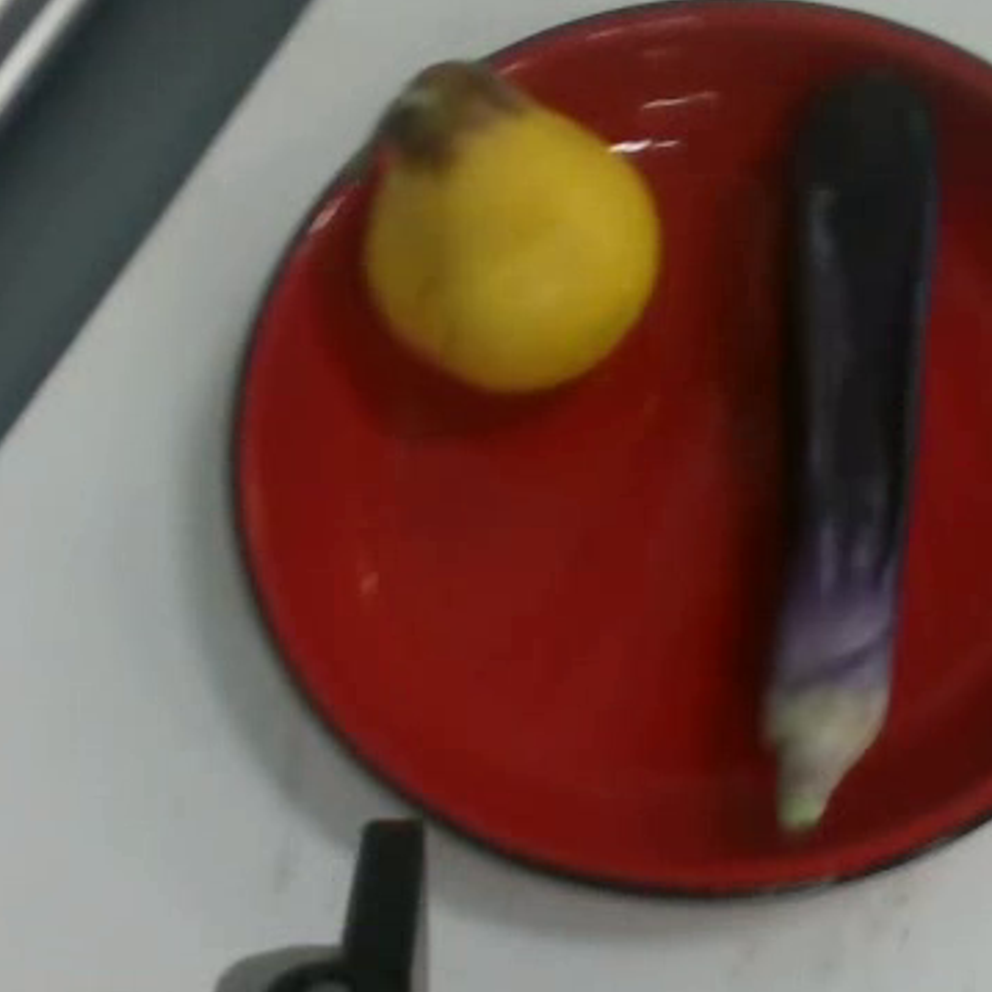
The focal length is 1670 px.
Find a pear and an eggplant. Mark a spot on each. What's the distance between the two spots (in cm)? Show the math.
Pear: at (512, 241), depth: about 40.9 cm
Eggplant: at (852, 432), depth: about 40.6 cm
Gap in the image plane: about 9.5 cm
Depth gap = 40.9 - 40.6 = 0.3 cm
Distance = sqrt(gap in the image plane^2 + depth gap^2) = sqrt(9.5^2 + 0.3^2) = 9.5 cm
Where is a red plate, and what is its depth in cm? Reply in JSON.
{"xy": [540, 628], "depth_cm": 43.4}
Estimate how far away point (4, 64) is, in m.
0.499
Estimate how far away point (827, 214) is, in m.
0.420
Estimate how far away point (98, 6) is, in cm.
50.9
